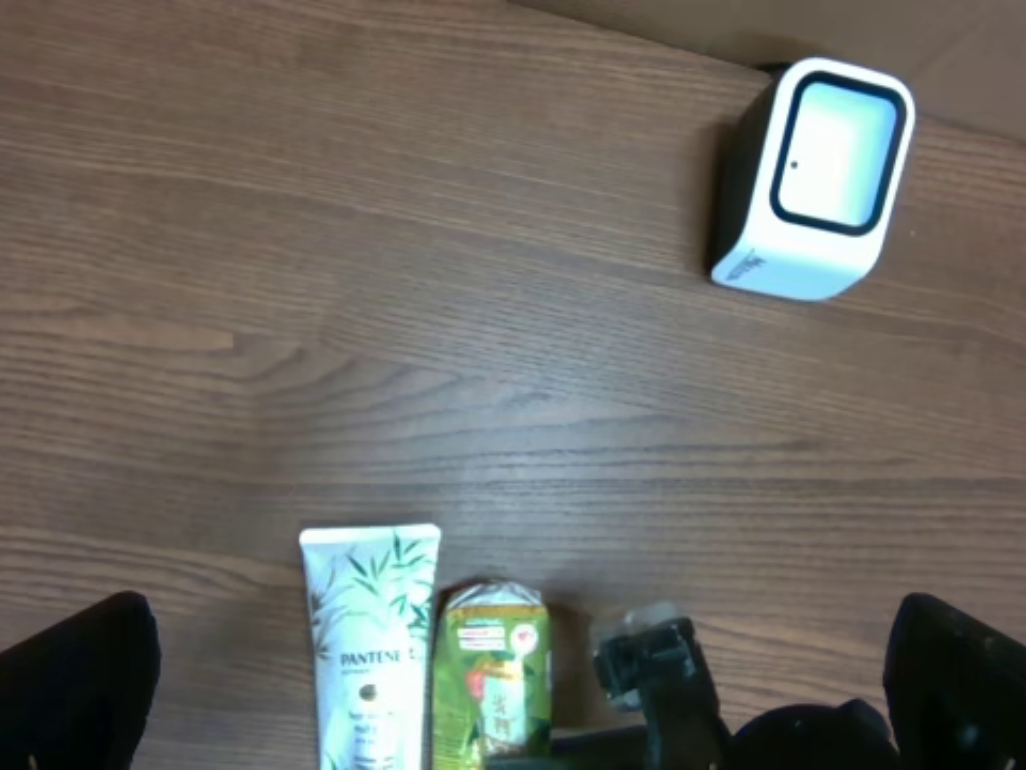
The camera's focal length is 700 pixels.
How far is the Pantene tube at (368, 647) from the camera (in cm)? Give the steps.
Actual size ≈ 5.9 cm
Edges: (315, 647), (426, 647)
Size in pixels = 426 - 315 = 111 px
Distance = focal length · actual size / size in pixels = 700 · 5.9 / 111 = 37.2 cm
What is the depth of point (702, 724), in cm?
28.8
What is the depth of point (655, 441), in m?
0.436
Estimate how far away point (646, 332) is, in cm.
44.5
